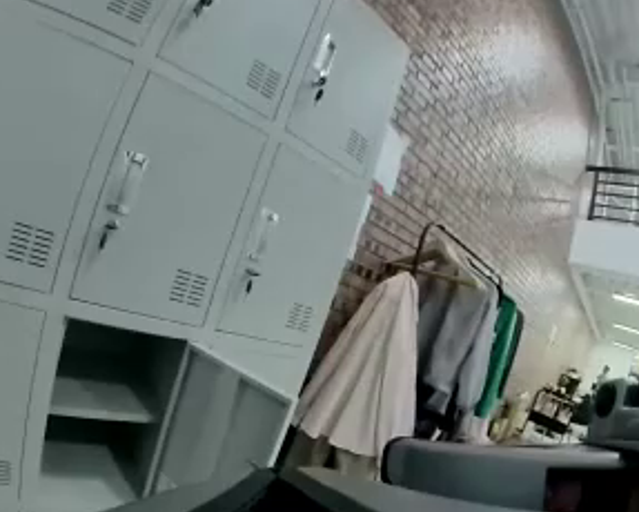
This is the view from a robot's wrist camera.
From the viewpoint of this shot, is the spot at (1, 390) under 0.9 m away? Answer yes or no.
yes
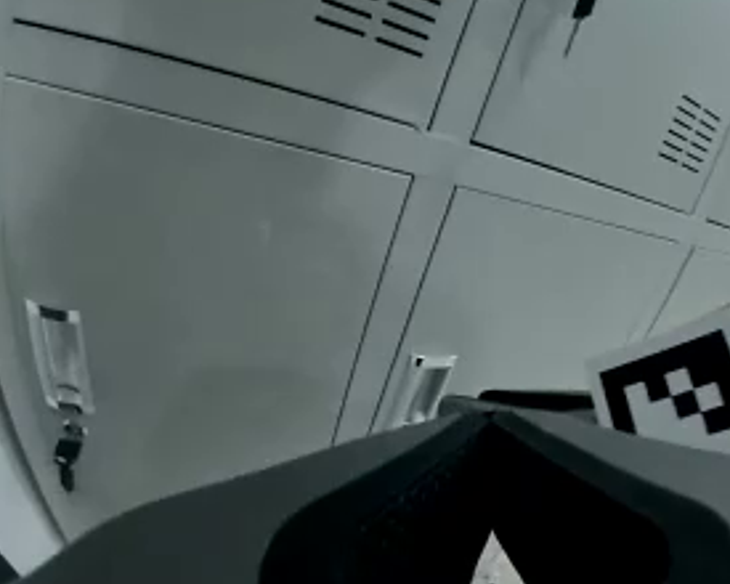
From the viewpoint of this shot, is the spot at (672, 30) under 0.14 m away? Answer yes or no.
no
